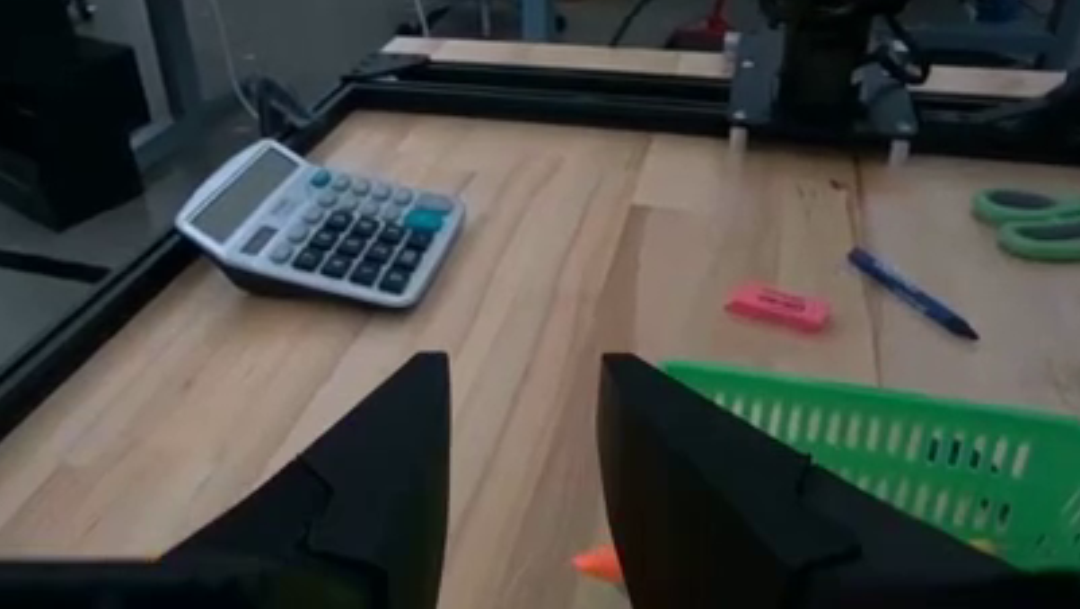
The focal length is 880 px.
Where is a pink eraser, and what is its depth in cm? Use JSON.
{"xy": [777, 308], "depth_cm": 45.0}
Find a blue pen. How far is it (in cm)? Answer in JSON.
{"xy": [911, 292], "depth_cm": 45.5}
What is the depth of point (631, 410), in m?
0.09
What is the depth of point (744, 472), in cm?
7.2
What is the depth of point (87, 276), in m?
2.11
